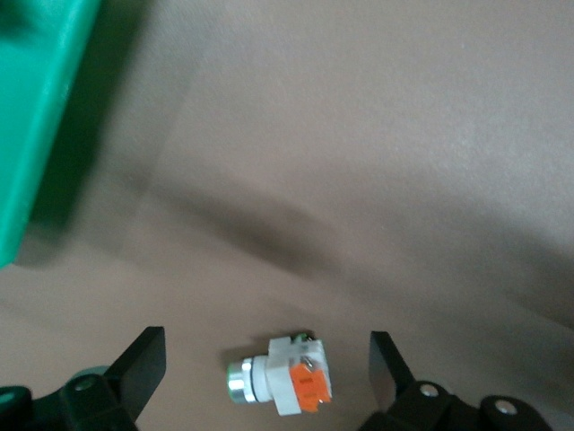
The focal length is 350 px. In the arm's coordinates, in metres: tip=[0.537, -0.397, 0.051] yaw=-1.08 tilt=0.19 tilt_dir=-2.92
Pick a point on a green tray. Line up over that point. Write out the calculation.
Green tray: at (45, 33)
Spot straight below the gripper: (277, 296)
Error right in the picture ≈ -0.114 m
Error up in the picture ≈ 0.149 m
Picture right, in the arm's axes = (cos(yaw), sin(yaw)) = (cos(-1.08), sin(-1.08)) = (0.471, -0.882)
Picture up, in the arm's axes = (-sin(yaw), cos(yaw)) = (0.882, 0.471)
Move = error right × picture right + error up × picture up = -0.114 × (0.471, -0.882) + 0.149 × (0.882, 0.471) = (0.078, 0.171) m
Goal = tip + move = (0.537, -0.397) + (0.078, 0.171) = (0.615, -0.226) m
Length of the move = √(0.078² + 0.171²) = 0.188 m
Lined up to begin with (within 0.02 m)? 0.188 ≥ 0.02, so no
